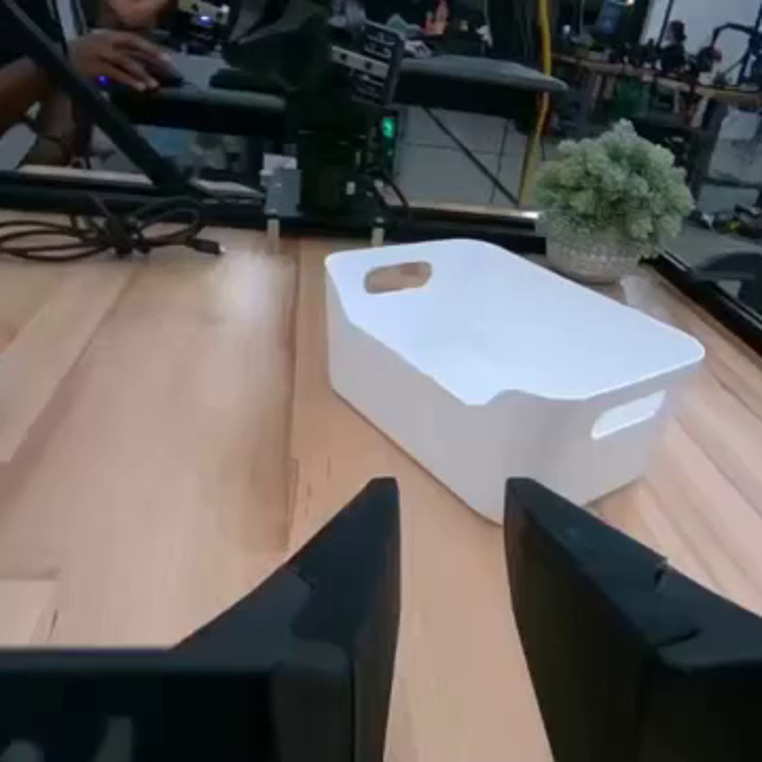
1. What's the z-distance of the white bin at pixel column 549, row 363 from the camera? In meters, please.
0.452
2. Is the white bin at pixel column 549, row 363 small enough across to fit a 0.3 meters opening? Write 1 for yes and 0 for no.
1
